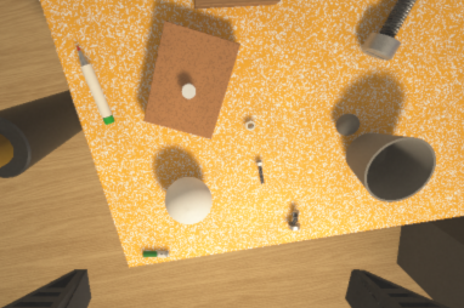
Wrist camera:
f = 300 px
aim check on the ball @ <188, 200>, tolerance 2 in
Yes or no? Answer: No.
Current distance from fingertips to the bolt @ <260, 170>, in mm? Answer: 346 mm.
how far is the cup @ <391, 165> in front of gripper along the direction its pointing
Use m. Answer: Looks like 0.316 m.
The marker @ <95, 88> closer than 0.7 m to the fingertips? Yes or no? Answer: Yes.
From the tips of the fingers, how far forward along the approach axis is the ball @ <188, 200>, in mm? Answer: About 269 mm along the axis.
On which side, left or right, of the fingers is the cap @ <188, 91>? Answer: From what I can see, left.
